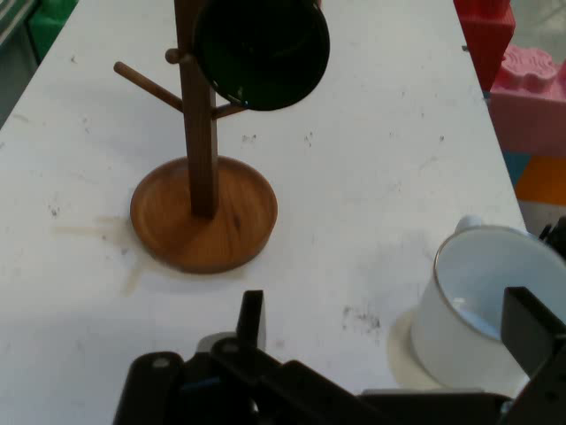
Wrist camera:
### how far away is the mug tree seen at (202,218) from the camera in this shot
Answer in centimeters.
53.6 centimetres

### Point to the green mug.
(262,49)

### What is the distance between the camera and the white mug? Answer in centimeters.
47.7 centimetres

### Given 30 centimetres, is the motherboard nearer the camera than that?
not in this picture

